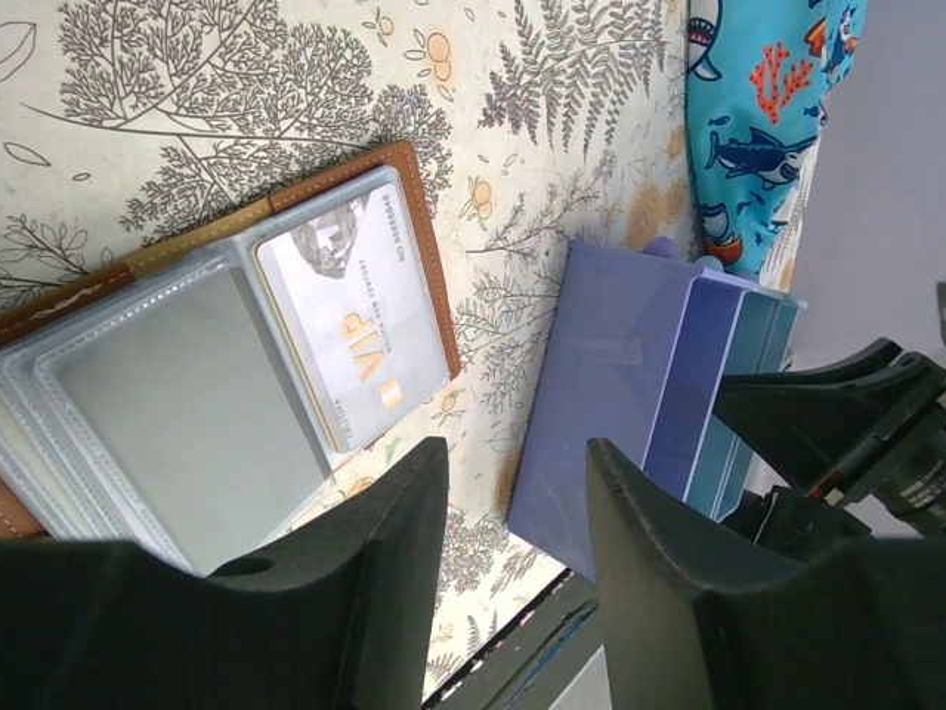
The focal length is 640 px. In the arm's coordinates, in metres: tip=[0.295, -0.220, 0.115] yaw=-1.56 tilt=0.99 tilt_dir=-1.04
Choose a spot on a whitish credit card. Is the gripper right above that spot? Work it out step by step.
Whitish credit card: at (343, 269)
Going straight down, the gripper lands at: (290, 347)
Offset right in the picture: about 0.024 m
Offset up in the picture: about 0.019 m
Picture right, in the arm's axes = (cos(yaw), sin(yaw)) = (cos(-1.56), sin(-1.56)) = (0.011, -1.000)
Picture up, in the arm's axes = (-sin(yaw), cos(yaw)) = (1.000, 0.011)
Move = offset right * picture right + offset up * picture up = 0.024 * (0.011, -1.000) + 0.019 * (1.000, 0.011) = (0.019, -0.024) m
Goal = tip + move = (0.295, -0.220) + (0.019, -0.024) = (0.314, -0.244) m
Length of the move = sqrt(0.019^2 + (-0.024)^2) = 0.031 m
Lined up (within 0.02 m)? 0.031 >= 0.02, so no
